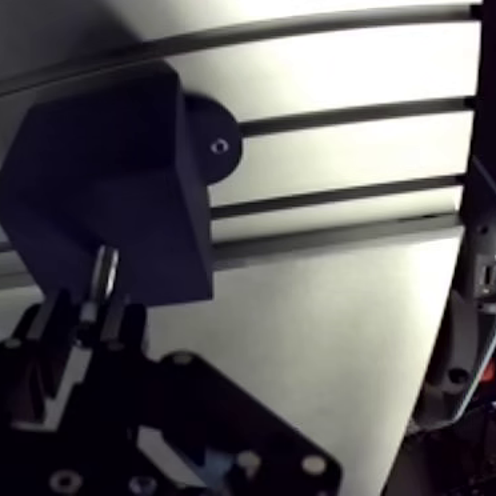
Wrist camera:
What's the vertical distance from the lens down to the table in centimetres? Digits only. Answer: 21.8
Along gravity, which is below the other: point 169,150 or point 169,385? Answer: point 169,150
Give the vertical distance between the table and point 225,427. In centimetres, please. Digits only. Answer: 16.5
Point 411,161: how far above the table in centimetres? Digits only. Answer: 0.0
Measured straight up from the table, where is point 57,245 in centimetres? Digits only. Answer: 6.8
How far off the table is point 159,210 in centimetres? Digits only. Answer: 6.9
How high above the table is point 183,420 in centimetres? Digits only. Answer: 15.6
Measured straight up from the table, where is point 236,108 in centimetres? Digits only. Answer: 0.0
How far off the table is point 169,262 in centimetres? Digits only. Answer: 6.8
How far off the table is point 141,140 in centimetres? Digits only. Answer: 5.3
